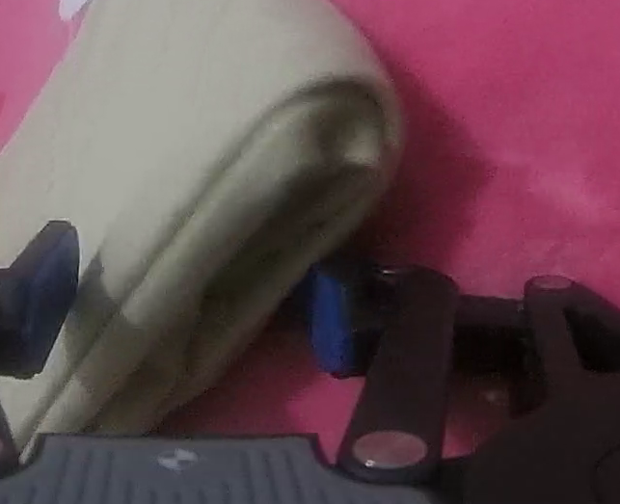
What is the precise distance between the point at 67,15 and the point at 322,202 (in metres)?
0.378

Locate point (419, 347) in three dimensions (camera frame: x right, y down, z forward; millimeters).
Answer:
(13, 12, 84)

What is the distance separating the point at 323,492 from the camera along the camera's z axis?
62mm

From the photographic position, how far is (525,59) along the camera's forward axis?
0.127 m

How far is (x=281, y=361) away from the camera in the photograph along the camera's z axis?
137mm

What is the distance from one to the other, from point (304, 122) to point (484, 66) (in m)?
0.045

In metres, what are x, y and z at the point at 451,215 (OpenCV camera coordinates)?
(0.026, -0.006, 0.131)

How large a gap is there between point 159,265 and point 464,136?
2.39 inches

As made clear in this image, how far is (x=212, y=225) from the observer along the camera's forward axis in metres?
0.116

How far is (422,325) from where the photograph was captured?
89 millimetres

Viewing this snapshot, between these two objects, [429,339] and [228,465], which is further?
[429,339]

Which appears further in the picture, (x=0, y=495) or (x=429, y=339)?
(x=429, y=339)

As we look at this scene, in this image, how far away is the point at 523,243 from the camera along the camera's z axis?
0.389 ft

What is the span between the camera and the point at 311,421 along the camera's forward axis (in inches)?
5.52

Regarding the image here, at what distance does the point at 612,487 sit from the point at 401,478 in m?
0.020

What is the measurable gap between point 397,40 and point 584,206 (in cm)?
6.5

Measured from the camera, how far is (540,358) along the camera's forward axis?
3.16 inches

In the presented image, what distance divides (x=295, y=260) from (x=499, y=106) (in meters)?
0.047

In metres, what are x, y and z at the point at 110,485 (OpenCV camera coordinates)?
(-0.016, 0.021, 0.059)

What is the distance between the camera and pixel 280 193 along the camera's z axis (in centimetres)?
11.3
